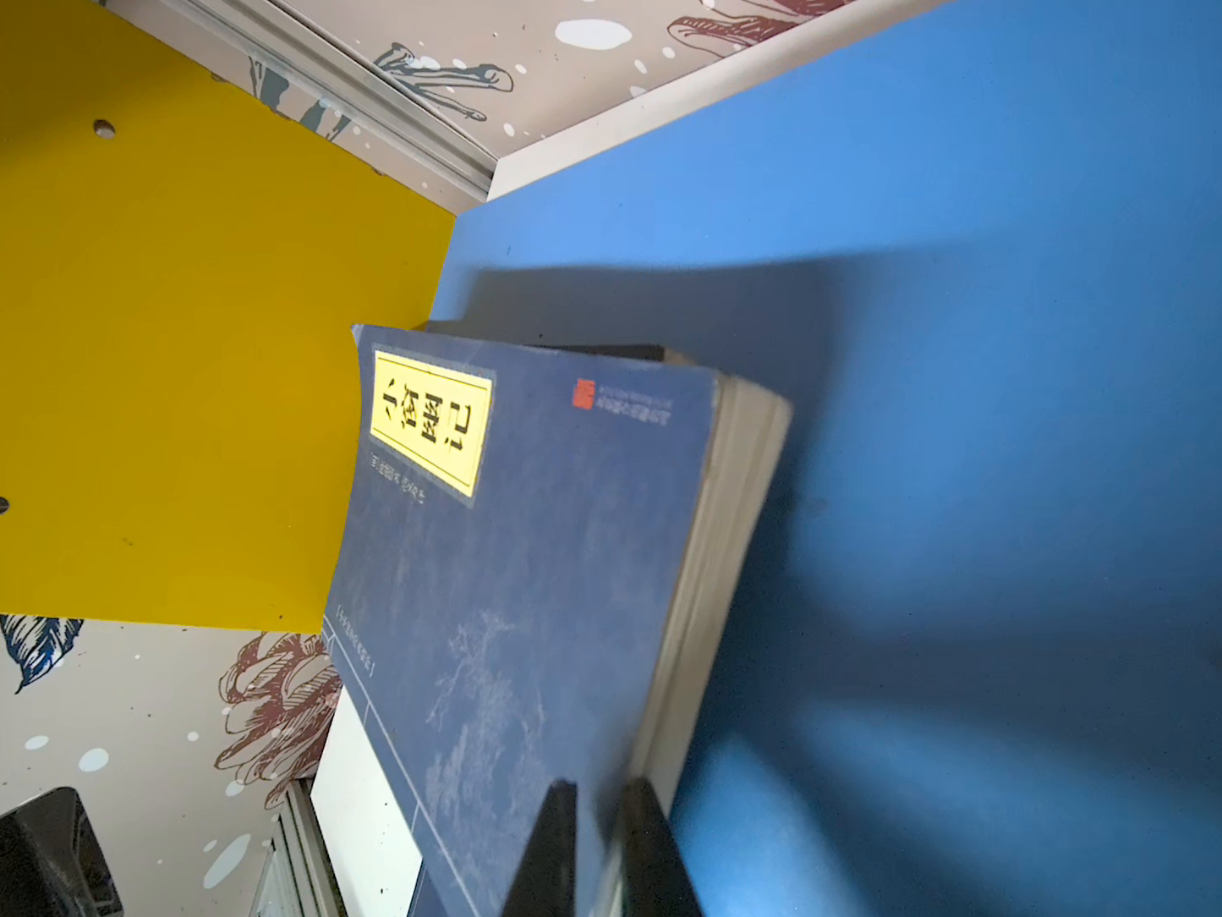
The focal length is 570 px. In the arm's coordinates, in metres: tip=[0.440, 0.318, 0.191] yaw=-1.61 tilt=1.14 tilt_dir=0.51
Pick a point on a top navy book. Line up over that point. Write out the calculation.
Top navy book: pixel (535, 553)
Where the gripper would land: (703, 797)
Error right in the picture: about -0.021 m
Error up in the picture: about 0.046 m
Picture right, in the arm's axes = (cos(yaw), sin(yaw)) = (cos(-1.61), sin(-1.61)) = (-0.039, -0.999)
Picture up, in the arm's axes = (-sin(yaw), cos(yaw)) = (0.999, -0.039)
Move = error right * picture right + error up * picture up = -0.021 * (-0.039, -0.999) + 0.046 * (0.999, -0.039) = (0.047, 0.019) m
Target = tip + move = (0.440, 0.318) + (0.047, 0.019) = (0.487, 0.337) m
Distance to move = sqrt(0.047^2 + 0.019^2) = 0.051 m
Lined up to begin with (within 0.02 m)? 0.051 >= 0.02, so no
